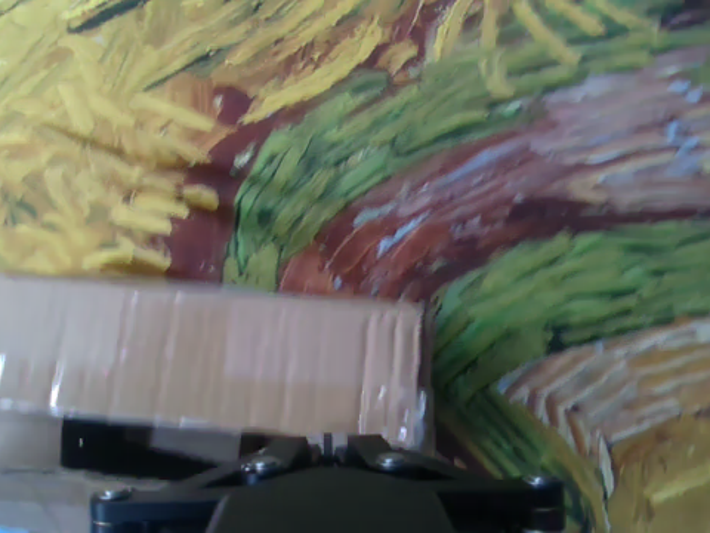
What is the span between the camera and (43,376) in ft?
0.930

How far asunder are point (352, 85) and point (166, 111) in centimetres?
12.1

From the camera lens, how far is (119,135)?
0.428 m

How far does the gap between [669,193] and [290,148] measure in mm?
230

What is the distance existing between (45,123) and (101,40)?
65mm

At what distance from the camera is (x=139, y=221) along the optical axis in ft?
1.397

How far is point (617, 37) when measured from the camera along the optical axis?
0.407 m

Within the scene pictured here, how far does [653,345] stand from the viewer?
400mm

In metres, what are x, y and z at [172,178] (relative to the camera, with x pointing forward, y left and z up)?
(0.425, 0.117, 0.056)

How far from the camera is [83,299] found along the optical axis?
292 mm

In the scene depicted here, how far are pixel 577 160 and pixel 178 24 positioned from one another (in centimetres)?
26.5

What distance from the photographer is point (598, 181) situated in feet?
1.330

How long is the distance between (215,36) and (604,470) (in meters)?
0.356

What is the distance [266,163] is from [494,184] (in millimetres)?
142

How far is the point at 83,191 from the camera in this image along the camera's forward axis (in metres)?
0.429

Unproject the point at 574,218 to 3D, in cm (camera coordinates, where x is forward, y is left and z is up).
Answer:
(40.6, -13.2, 2.9)

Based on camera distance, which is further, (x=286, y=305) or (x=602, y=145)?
(x=602, y=145)

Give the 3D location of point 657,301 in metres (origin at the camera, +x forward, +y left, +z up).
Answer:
(0.401, -0.179, -0.020)

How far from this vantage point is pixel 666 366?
39.9cm

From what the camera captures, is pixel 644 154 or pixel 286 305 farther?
pixel 644 154

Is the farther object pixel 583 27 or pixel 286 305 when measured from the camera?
pixel 583 27
